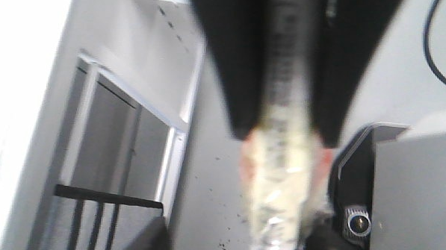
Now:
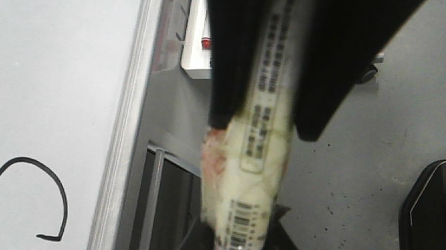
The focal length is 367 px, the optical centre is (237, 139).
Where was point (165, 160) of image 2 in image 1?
[99, 75]
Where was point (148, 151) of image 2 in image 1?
[80, 60]
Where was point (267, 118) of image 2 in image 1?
moved
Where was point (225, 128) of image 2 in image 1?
moved
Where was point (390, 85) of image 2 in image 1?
hidden
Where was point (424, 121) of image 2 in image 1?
[366, 86]
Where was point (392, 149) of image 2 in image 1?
hidden
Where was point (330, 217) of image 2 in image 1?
hidden
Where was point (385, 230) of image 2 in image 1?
hidden
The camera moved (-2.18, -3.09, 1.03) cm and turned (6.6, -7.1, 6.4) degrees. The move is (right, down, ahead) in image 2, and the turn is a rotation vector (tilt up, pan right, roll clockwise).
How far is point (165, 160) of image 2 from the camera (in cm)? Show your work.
In image 1: (99, 75)
Lens distortion: small
With the camera's turn undone = (99, 75) rotated by (-6.6, 7.1, -6.4) degrees = (146, 132)
Disparity in y = 132 − 160 = -28 px
Pixels from centre = 132 − 139 = -7 px
Depth = (focal length × move down − pixels from centre × move ahead) ÷ disparity = (367 × (-3.09) − (-7) × 1.03) ÷ (-28) = (-1134.03 − (-7.21)) ÷ (-28) = -1126.82 ÷ (-28) = 40.2 cm
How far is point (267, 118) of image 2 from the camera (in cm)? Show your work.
In image 1: it moved, so can't triangulate
Estimated depth ≈ 8.3 cm
